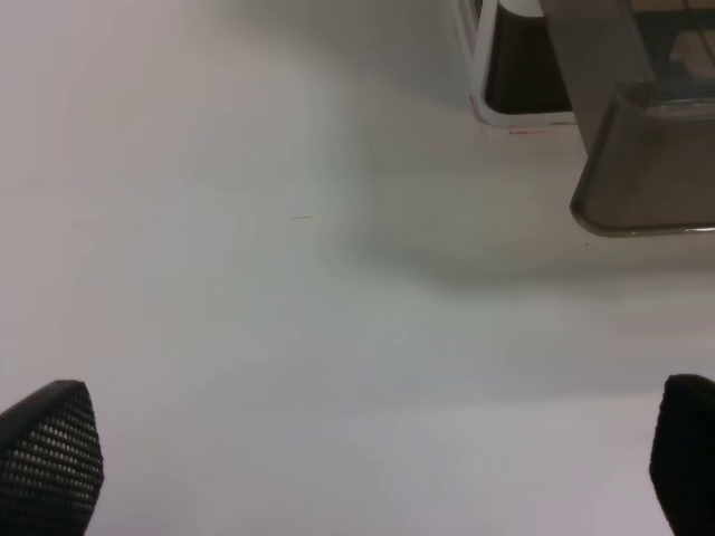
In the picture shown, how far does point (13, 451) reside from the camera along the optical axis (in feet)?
0.315

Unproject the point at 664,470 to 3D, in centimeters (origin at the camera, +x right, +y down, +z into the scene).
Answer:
(5.2, 3.4, 11.7)

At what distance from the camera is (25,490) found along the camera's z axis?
0.099m

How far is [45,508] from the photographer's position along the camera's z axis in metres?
0.104

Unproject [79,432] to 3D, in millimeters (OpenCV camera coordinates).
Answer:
(-47, 27, 115)

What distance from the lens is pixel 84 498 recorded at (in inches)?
4.59

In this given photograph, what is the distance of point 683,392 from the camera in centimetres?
11.0

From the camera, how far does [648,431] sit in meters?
0.286

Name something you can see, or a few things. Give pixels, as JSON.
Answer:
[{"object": "bare table", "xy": [278, 222]}]

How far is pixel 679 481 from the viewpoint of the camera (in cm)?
11.1

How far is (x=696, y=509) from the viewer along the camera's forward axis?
0.107 meters

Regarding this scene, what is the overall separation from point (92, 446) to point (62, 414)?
0.015 metres
